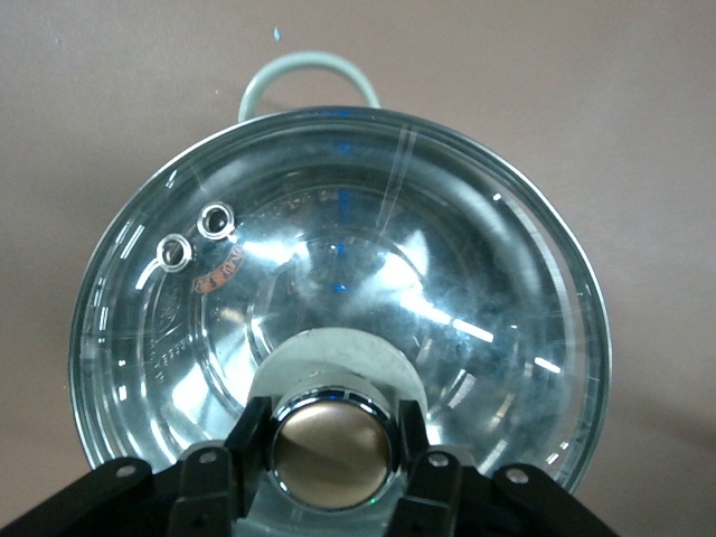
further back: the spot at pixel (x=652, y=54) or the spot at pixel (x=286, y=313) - The spot at pixel (x=652, y=54).
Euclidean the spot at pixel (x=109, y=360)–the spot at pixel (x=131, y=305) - 3 cm.
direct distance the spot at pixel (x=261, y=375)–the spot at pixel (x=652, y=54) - 36 cm.
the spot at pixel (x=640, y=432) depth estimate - 37 cm.
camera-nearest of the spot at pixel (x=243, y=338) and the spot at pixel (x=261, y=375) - The spot at pixel (x=261, y=375).
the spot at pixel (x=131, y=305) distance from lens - 21 cm.
